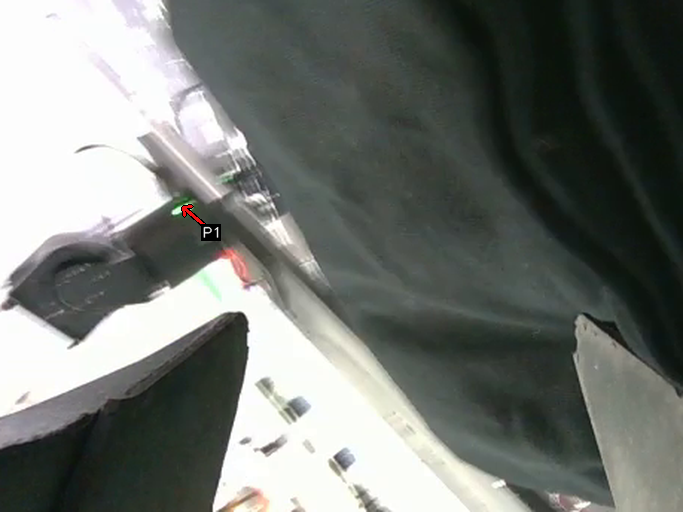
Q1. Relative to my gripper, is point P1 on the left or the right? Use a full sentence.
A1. Relative to the gripper, point P1 is on the left.

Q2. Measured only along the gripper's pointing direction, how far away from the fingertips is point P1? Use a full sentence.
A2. For the fingertips to be even with point P1, the arm must advance 0.243 m.

